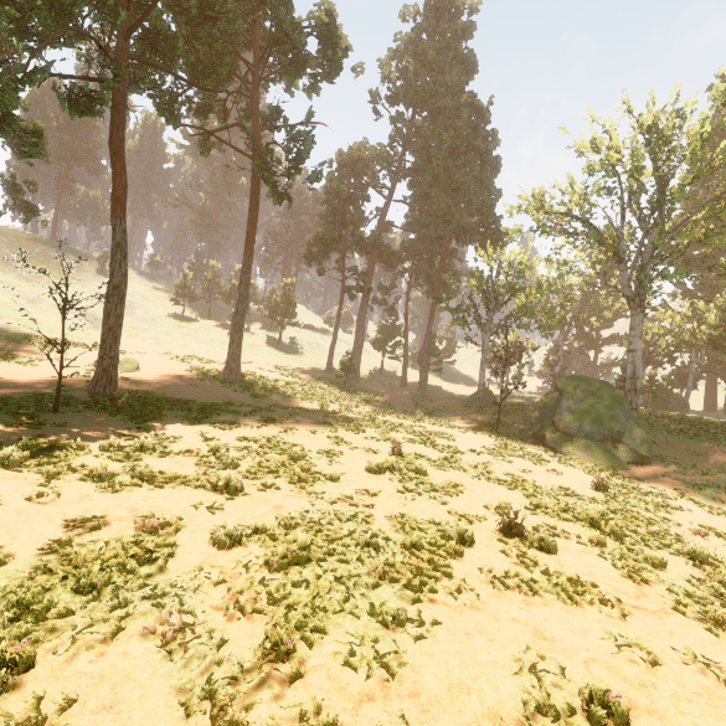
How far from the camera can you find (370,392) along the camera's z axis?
127 ft

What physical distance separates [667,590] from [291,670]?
8628 mm

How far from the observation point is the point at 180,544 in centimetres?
743

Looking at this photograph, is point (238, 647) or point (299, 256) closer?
point (238, 647)

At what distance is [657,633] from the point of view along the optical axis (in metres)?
7.04

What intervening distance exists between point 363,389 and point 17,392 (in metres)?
26.4

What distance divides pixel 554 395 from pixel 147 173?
82275mm

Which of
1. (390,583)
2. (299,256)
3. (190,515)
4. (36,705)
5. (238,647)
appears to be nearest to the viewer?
(36,705)

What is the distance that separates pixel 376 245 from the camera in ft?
138

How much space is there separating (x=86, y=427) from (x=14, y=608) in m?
9.99

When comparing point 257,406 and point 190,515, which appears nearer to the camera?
point 190,515

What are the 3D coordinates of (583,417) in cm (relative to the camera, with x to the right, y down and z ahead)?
(1364, 341, 2450)

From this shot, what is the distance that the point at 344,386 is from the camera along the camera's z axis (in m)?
37.7

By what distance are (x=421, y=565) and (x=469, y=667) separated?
2350mm

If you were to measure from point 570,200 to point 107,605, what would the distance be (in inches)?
1374

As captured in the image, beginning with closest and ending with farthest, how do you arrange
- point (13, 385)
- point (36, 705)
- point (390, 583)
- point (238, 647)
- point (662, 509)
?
point (36, 705) < point (238, 647) < point (390, 583) < point (662, 509) < point (13, 385)

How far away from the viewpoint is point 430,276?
43750mm

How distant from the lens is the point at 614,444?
23.4 m

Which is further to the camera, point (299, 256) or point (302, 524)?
point (299, 256)

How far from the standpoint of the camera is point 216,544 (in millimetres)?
7621

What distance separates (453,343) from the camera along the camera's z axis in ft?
206

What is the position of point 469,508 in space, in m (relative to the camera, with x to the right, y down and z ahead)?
(3.14, 4.28, 11.58)

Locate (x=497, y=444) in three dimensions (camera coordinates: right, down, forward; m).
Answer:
(7.23, 4.44, 21.32)
